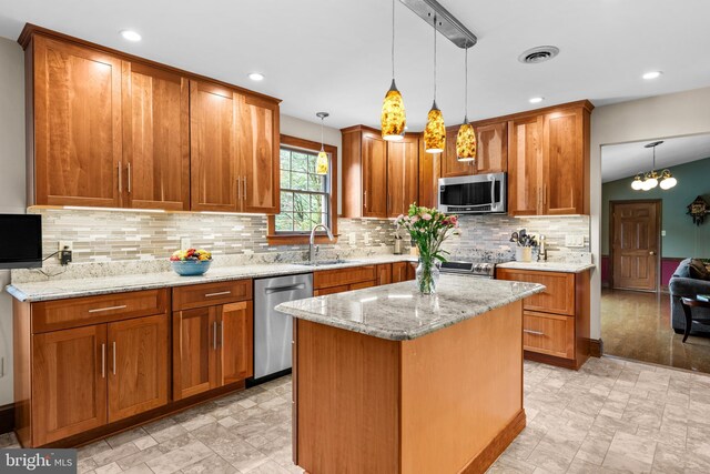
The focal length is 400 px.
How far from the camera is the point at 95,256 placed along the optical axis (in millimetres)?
2838

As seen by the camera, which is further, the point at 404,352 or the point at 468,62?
the point at 468,62

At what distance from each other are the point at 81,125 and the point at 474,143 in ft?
7.86

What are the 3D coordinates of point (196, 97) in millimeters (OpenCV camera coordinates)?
(-1229, -1087, 3107)

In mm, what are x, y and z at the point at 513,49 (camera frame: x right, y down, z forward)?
(1058, -1254, 2674)

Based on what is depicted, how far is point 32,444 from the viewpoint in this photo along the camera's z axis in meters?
2.12

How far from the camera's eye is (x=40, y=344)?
6.96 feet

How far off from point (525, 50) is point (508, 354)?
1997 millimetres

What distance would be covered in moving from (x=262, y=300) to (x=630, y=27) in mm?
3073

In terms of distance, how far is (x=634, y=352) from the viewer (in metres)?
4.09

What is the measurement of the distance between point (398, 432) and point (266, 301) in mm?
1912

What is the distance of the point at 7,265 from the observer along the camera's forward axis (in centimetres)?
237

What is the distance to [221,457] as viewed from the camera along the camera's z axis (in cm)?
222

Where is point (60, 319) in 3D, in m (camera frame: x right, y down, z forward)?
(-1.61, 0.45, 2.18)

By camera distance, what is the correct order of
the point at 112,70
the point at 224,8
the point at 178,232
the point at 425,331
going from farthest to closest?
the point at 178,232 → the point at 112,70 → the point at 224,8 → the point at 425,331

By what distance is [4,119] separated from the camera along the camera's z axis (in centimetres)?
251

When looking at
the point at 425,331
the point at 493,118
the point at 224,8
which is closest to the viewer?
the point at 425,331

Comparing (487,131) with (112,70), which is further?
(487,131)

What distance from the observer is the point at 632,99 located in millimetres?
3768

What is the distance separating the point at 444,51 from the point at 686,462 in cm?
279

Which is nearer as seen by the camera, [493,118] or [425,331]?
[425,331]

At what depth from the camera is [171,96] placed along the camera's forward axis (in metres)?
2.96

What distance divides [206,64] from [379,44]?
1300 millimetres
